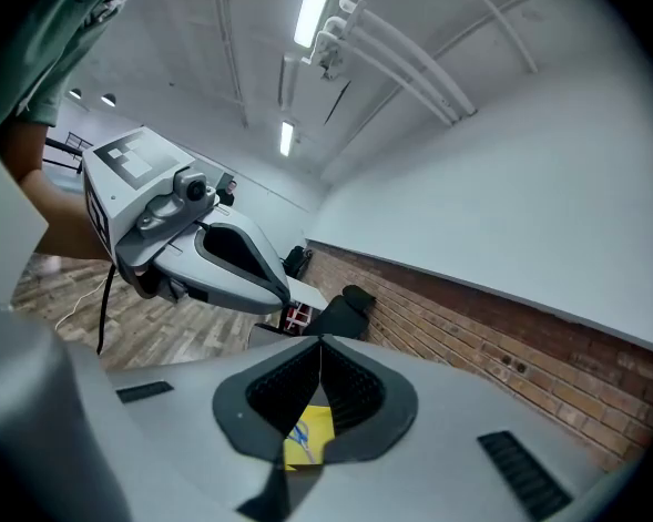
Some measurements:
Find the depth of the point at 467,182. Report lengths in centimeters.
Approximately 60.5 centimeters
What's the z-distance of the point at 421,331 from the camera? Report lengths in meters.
Approximately 0.712 meters
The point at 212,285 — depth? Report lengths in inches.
Approximately 3.9 inches
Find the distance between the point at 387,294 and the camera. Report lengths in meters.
Approximately 1.020 meters
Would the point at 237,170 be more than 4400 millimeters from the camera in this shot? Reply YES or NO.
NO
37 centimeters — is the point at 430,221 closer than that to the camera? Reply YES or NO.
NO
